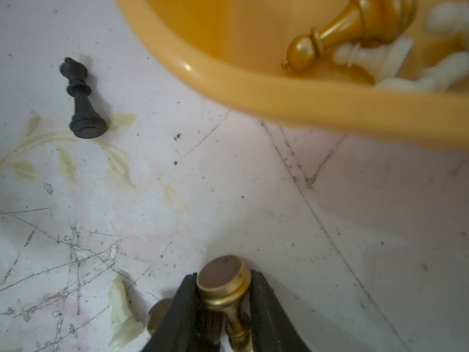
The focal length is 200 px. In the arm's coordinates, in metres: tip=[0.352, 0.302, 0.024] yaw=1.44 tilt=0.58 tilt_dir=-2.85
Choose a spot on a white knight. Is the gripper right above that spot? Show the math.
White knight: pixel (121, 314)
Going straight down, the gripper lands at: (222, 284)
Error right in the picture ≈ -0.055 m
Error up in the picture ≈ -0.020 m
Picture right, in the arm's axes = (cos(yaw), sin(yaw)) = (cos(1.44), sin(1.44)) = (0.130, 0.991)
Picture up, in the arm's axes = (-sin(yaw), cos(yaw)) = (-0.991, 0.130)
Move = error right * picture right + error up * picture up = -0.055 * (0.130, 0.991) + (-0.020) * (-0.991, 0.130) = (0.013, -0.057) m
Target = tip + move = (0.352, 0.302) + (0.013, -0.057) = (0.365, 0.245) m
Length of the move = sqrt(0.013^2 + (-0.057)^2) = 0.058 m
Lined up (within 0.02 m)? 0.058 >= 0.02, so no
